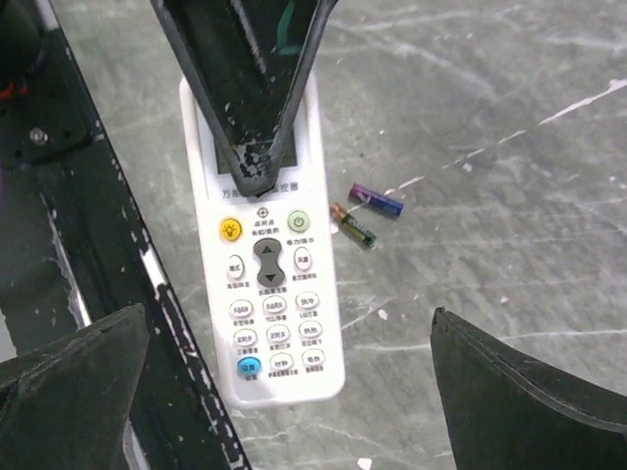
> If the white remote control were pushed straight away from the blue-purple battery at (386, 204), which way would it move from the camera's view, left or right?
left
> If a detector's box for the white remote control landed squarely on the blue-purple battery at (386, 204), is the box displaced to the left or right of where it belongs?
right
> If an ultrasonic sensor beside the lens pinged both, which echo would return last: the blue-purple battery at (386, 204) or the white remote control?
the blue-purple battery
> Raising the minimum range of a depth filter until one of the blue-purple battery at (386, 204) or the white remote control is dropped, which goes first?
the white remote control
